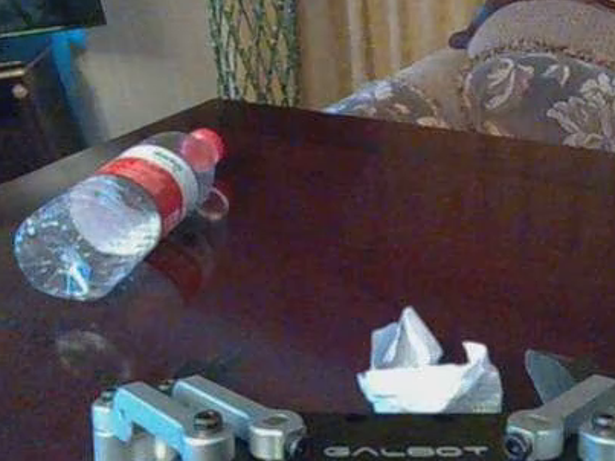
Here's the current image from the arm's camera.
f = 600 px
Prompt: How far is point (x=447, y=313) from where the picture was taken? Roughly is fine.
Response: 13 in

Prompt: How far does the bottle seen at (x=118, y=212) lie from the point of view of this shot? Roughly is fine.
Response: 14 in

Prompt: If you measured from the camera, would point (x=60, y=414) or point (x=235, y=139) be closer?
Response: point (x=60, y=414)

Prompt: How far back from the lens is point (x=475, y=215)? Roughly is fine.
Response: 16 in

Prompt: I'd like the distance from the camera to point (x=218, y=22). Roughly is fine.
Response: 81 in

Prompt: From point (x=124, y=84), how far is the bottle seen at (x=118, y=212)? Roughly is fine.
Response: 96 in

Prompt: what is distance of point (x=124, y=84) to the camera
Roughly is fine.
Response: 103 in

